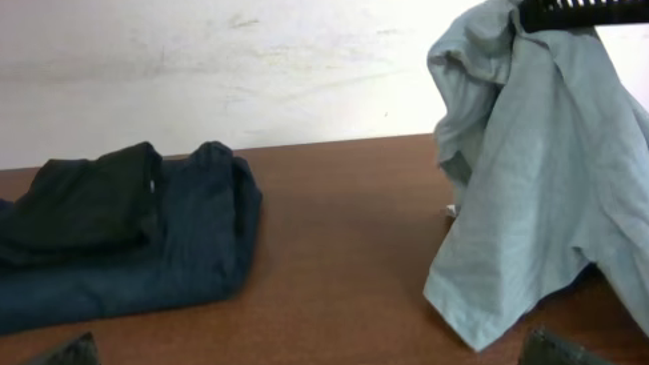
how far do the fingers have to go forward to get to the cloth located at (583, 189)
15.8 centimeters.
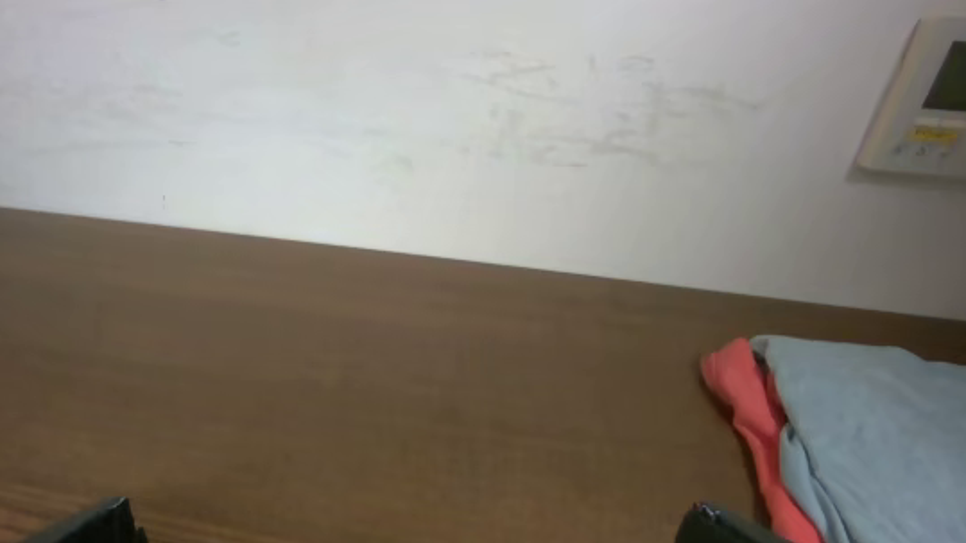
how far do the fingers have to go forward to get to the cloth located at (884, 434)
22.3 centimeters.
